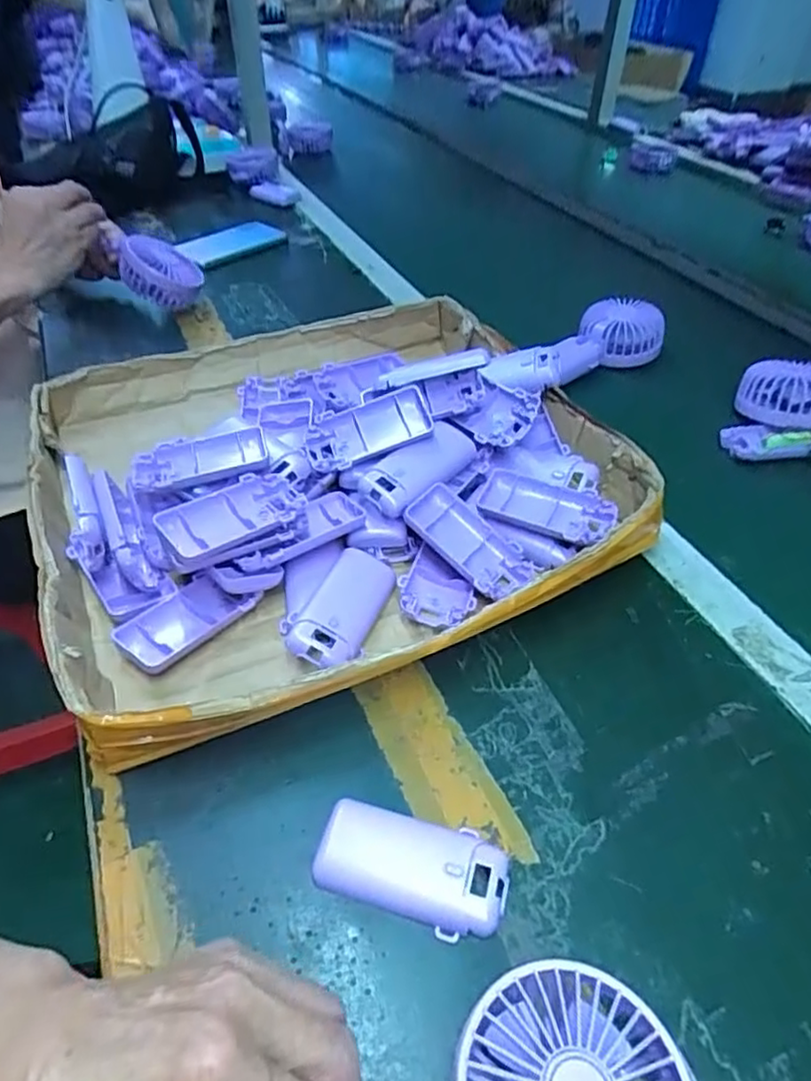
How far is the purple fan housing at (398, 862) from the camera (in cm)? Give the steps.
Opposite edges: (322, 833), (506, 906)
Actual span ~ 9.8 cm
Span in pixels = sqrt((506 - 322)**2 + (906 - 833)**2) = 198 px
Focal length ~ 650 px
Distance from the camera = focal length * actual span / span in pixels = 650 * 9.8 / 198 = 32.2 cm
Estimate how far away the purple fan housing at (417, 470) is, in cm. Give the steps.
Opposite edges: (370, 502), (465, 434)
Actual span ~ 8.5 cm
Span in pixels = sqrt((465 - 370)**2 + (502 - 434)**2) = 117 px
Distance from the camera = focal length * actual span / span in pixels = 650 * 8.5 / 117 = 47.2 cm
